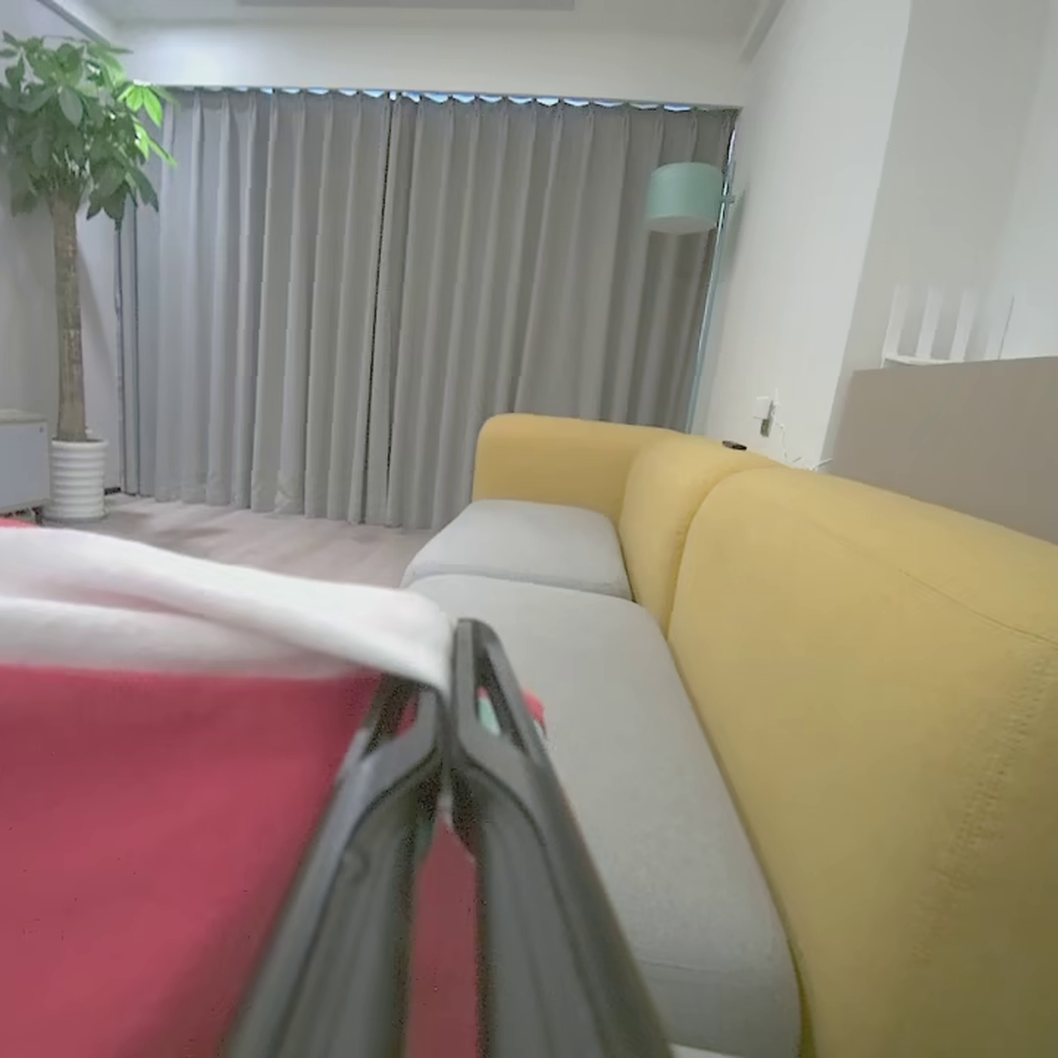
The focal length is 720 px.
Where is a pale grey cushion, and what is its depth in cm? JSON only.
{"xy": [515, 541], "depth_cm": 211.1}
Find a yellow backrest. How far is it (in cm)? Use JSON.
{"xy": [1049, 761], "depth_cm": 46.2}
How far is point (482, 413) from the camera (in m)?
3.700
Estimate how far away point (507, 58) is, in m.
3.224
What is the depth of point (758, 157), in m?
2.653
